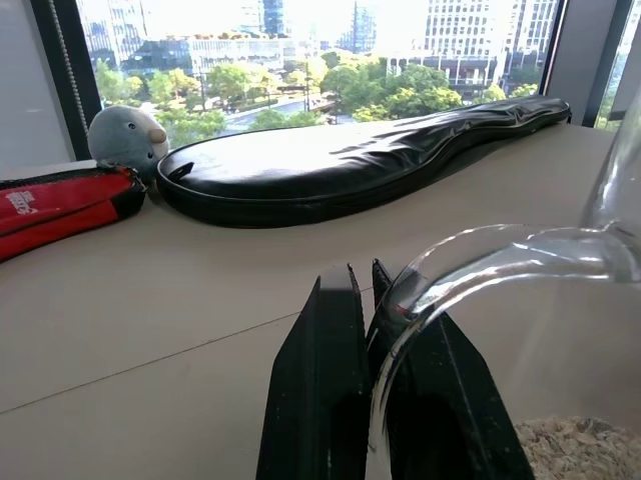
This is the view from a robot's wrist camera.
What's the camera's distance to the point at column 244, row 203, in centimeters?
Around 27.8 cm.
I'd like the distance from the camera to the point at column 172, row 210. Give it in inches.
Somewhere near 12.5 in.
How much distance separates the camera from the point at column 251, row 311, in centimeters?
Around 19.6 cm.
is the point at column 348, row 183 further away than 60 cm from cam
no
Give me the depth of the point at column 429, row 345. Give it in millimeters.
Somewhere near 67 mm.
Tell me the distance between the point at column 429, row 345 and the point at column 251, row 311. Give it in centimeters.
Approximately 14.1 cm.
